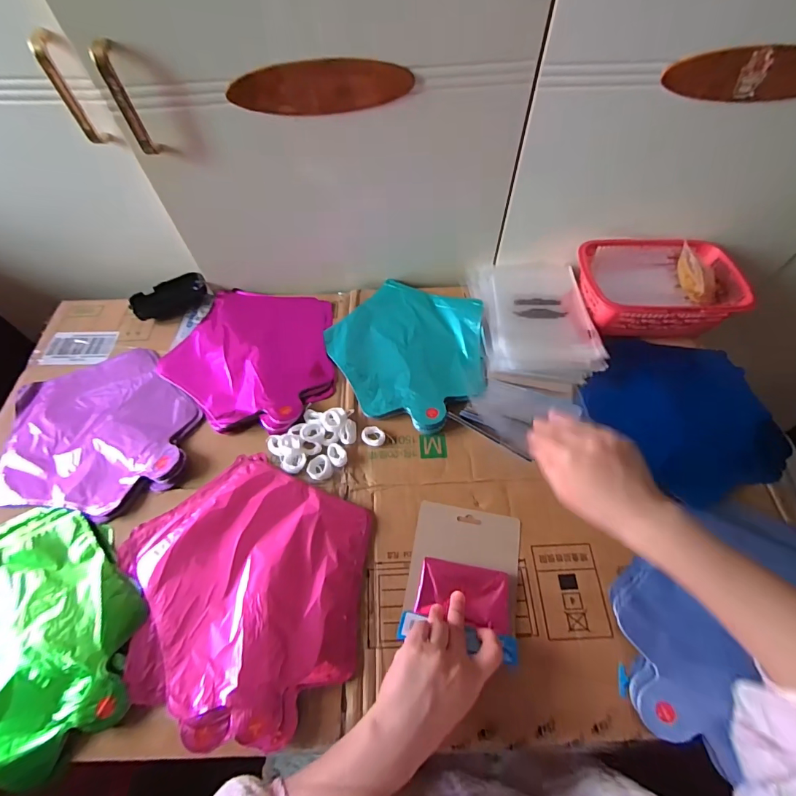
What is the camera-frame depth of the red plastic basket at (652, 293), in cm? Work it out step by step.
Edge pixels: (580, 288), (752, 289)
Actual size across the view ≈ 25.1 cm
Size in pixels = √((752 − 580)² + (289 − 288)²) = 172 px
Focal length ≈ 410 px
Depth = focal length × actual size / size in pixels = 410 × 25.1 / 172 = 59.8 cm
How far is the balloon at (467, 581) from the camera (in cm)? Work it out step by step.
Edge pixels: (418, 586), (511, 606)
Actual size across the view ≈ 9.9 cm
Size in pixels = √((511 − 418)² + (606 − 586)²) = 95 px
Depth = focal length × actual size / size in pixels = 410 × 9.9 / 95 = 42.7 cm
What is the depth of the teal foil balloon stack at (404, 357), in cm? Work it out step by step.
Edge pixels: (326, 352), (485, 352)
Actual size across the view ≈ 22.4 cm
Size in pixels = 485 − 326 = 159 px
Depth = focal length × actual size / size in pixels = 410 × 22.4 / 159 = 57.8 cm
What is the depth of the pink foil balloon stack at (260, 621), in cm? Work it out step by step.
Edge pixels: (262, 454), (262, 751)
Actual size across the view ≈ 31.2 cm
Size in pixels = 751 − 454 = 297 px
Depth = focal length × actual size / size in pixels = 410 × 31.2 / 297 = 43.1 cm
